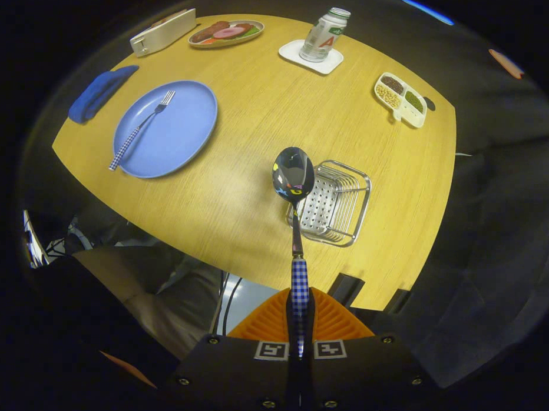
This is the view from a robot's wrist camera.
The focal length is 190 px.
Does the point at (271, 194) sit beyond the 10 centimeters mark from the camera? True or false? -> true
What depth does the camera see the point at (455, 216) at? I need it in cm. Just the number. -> 43.8
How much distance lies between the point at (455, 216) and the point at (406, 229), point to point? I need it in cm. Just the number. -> 35.2
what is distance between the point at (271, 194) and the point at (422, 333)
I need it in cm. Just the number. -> 72.5
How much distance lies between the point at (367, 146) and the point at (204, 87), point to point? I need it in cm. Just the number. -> 33.2
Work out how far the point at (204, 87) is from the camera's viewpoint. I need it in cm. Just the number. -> 26.9
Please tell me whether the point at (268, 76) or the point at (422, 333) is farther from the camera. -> point at (422, 333)
